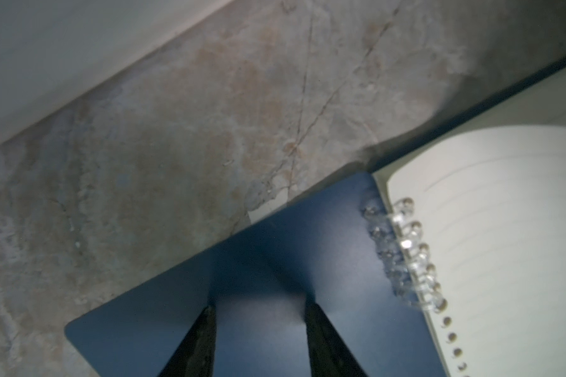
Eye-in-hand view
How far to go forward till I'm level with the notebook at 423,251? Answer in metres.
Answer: 0.008 m
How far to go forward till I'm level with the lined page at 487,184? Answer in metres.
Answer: 0.013 m
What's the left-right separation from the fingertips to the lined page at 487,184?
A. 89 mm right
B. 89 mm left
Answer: A
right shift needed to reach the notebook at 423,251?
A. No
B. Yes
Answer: B
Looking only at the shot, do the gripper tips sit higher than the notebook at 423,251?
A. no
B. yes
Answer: A
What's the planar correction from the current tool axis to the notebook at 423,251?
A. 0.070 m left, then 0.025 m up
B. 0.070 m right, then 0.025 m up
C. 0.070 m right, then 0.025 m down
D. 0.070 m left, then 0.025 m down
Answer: B
